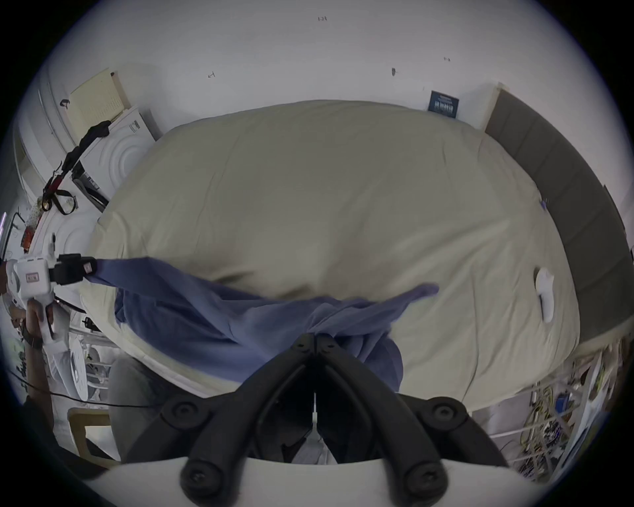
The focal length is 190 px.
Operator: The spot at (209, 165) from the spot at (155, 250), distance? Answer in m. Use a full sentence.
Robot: Between the spot at (209, 165) and the spot at (155, 250), the distance is 0.315 metres.
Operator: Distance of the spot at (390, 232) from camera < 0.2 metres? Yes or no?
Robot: no
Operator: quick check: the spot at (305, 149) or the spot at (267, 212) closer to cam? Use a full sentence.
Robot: The nearer to the camera, of the spot at (305, 149) and the spot at (267, 212), is the spot at (267, 212).
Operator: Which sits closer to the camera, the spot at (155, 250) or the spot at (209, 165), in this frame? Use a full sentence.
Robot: The nearer to the camera, of the spot at (155, 250) and the spot at (209, 165), is the spot at (155, 250).
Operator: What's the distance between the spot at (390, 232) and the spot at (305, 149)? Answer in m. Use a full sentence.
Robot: The distance of the spot at (390, 232) from the spot at (305, 149) is about 0.342 metres.
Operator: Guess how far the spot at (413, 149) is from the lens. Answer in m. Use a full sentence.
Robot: The spot at (413, 149) appears at a camera distance of 0.466 metres.
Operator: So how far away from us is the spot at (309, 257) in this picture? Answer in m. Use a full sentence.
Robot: The estimated depth of the spot at (309, 257) from the camera is 0.323 metres.
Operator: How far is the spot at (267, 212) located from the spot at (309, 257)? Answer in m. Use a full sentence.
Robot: Measured point to point, the spot at (267, 212) and the spot at (309, 257) are 0.140 metres apart.
